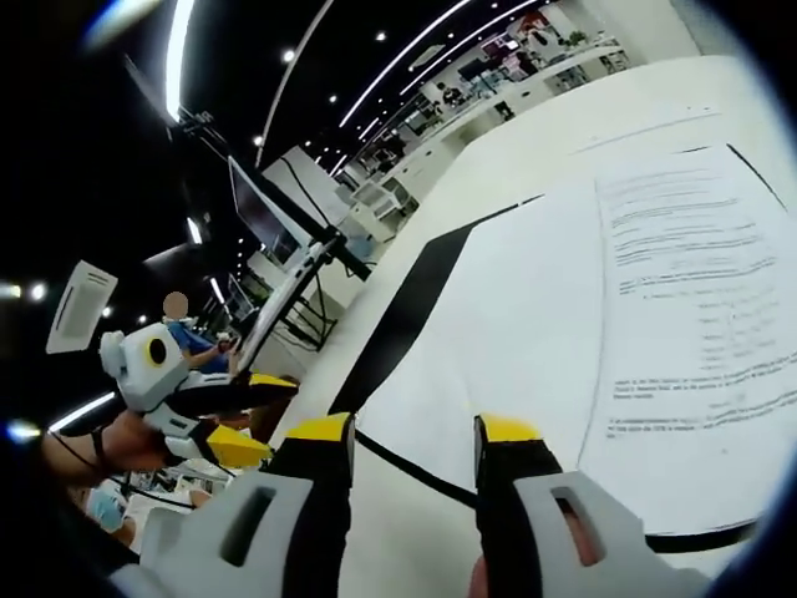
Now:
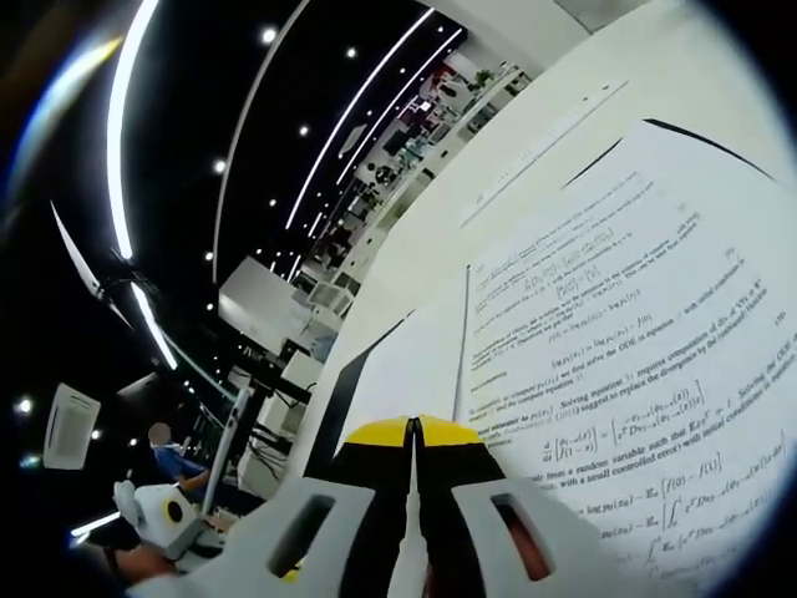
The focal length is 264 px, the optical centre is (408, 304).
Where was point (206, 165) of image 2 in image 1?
[274, 51]
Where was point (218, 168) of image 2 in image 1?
[286, 58]
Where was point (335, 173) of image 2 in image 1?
[401, 84]
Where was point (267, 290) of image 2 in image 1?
[309, 180]
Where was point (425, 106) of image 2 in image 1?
[511, 45]
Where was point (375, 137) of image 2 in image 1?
[450, 59]
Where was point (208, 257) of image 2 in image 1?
[256, 141]
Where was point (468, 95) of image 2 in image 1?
[558, 48]
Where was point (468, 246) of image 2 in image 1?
[583, 167]
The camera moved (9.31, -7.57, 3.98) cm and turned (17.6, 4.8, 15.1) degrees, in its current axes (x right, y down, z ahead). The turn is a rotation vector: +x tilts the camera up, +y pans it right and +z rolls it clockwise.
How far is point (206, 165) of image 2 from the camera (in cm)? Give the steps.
Match in image 1: (274, 51)
Lens distortion: too large to triangulate
Depth by eye ≈ 204.5 cm
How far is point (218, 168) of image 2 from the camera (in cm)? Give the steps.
Match in image 1: (286, 58)
Lens distortion: too large to triangulate
Depth by eye ≈ 214.9 cm
